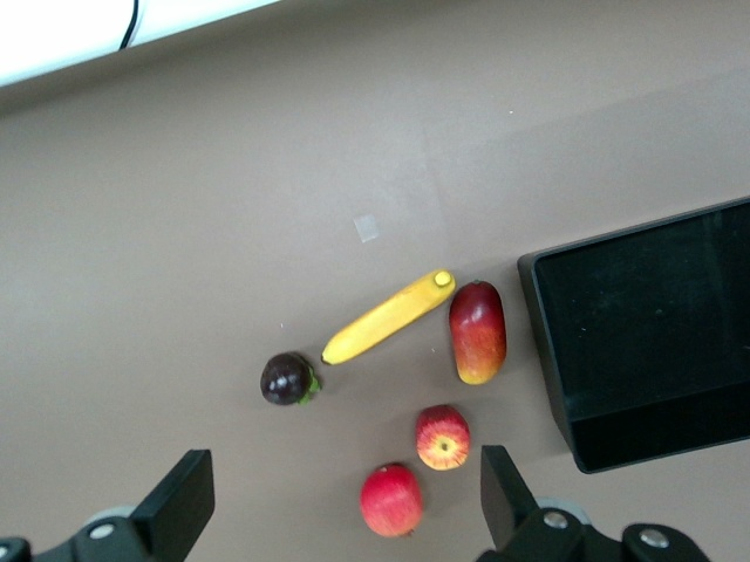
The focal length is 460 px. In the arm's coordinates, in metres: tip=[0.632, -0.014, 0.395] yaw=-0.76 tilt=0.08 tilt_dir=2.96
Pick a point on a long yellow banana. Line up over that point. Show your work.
Long yellow banana: pixel (430, 289)
Where the gripper would land: (391, 297)
Gap right in the image ≈ 0.046 m
Gap up in the image ≈ 0.012 m
Image right, in the arm's axes = (cos(yaw), sin(yaw)) = (cos(-0.76), sin(-0.76)) = (0.725, -0.689)
Image up, in the arm's axes = (-sin(yaw), cos(yaw)) = (0.689, 0.725)
Move = gap right * image right + gap up * image up = 0.046 * (0.725, -0.689) + 0.012 * (0.689, 0.725) = (0.042, -0.023) m
New position = tip + move = (0.632, -0.014) + (0.042, -0.023) = (0.674, -0.037) m
Length of the move = sqrt(0.042^2 + (-0.023)^2) = 0.048 m
Lined up to begin with (within 0.02 m)? 0.048 >= 0.02, so no
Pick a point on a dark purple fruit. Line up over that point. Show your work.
Dark purple fruit: pixel (287, 379)
Where the gripper would land: (391, 297)
Gap right in the image ≈ -0.121 m
Gap up in the image ≈ -0.092 m
Image right, in the arm's axes = (cos(yaw), sin(yaw)) = (cos(-0.76), sin(-0.76)) = (0.725, -0.689)
Image up, in the arm's axes = (-sin(yaw), cos(yaw)) = (0.689, 0.725)
Move = gap right * image right + gap up * image up = -0.121 * (0.725, -0.689) + (-0.092) * (0.689, 0.725) = (-0.151, 0.017) m
New position = tip + move = (0.632, -0.014) + (-0.151, 0.017) = (0.481, 0.003) m
Length of the move = sqrt((-0.151)^2 + 0.017^2) = 0.152 m
Lined up to begin with (within 0.02 m)? 0.152 >= 0.02, so no
